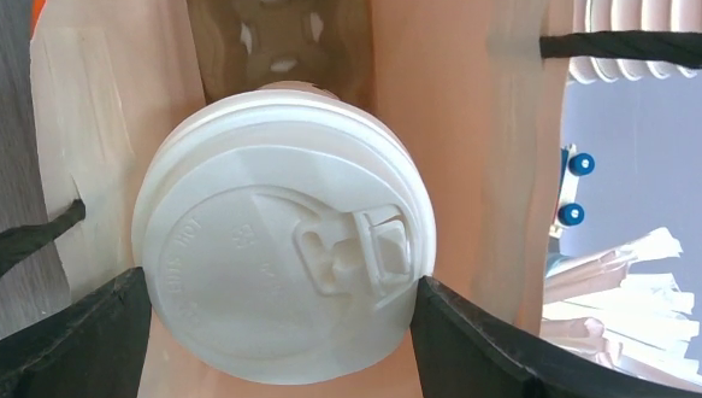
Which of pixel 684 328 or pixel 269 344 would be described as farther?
pixel 684 328

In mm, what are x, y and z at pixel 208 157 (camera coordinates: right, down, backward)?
(-34, -10, -123)

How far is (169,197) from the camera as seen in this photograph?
125mm

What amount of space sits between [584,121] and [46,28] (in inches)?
28.15

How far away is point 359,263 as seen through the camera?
0.135 metres

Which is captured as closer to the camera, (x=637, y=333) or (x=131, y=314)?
(x=131, y=314)

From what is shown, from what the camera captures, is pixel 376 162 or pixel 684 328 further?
pixel 684 328

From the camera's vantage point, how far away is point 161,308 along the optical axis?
138 mm

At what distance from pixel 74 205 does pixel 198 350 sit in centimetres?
5.3

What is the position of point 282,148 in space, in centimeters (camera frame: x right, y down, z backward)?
(-1.6, -1.2, -12.3)

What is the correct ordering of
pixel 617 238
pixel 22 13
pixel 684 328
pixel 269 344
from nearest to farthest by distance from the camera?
pixel 269 344, pixel 22 13, pixel 684 328, pixel 617 238

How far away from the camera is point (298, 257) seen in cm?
13.3

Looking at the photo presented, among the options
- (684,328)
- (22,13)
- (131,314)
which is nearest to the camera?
(131,314)

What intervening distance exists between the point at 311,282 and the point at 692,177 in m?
0.662

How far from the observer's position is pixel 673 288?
432 mm

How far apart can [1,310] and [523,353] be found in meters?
0.308

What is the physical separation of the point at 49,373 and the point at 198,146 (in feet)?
0.211

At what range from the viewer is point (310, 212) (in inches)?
5.09

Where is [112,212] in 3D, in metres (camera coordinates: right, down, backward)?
(-0.070, 0.004, -0.145)

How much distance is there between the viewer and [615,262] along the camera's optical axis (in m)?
0.359

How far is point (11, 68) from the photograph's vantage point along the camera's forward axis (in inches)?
11.21

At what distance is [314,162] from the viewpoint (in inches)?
4.89

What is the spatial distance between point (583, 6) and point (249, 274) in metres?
0.351
